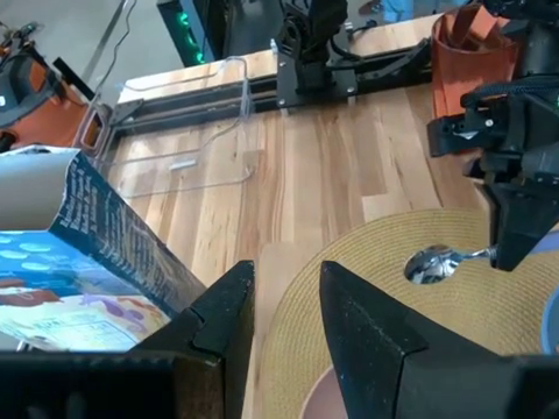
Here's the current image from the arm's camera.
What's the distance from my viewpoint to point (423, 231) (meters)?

About 0.453 metres.

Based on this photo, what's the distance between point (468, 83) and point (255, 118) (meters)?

About 0.334 metres.

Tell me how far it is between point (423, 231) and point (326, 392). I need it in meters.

About 0.217 metres.

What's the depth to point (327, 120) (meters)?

About 0.606 metres.

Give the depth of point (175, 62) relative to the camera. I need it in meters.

About 2.542 metres.

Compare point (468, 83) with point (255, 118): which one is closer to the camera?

Point (468, 83).

